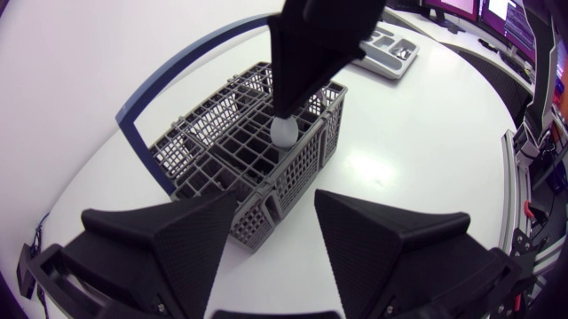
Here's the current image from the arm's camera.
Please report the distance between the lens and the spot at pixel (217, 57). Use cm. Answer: Depth: 61.1 cm.
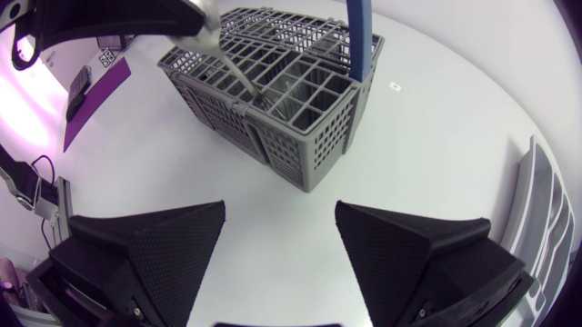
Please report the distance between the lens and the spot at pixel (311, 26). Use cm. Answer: Depth: 18.5 cm.
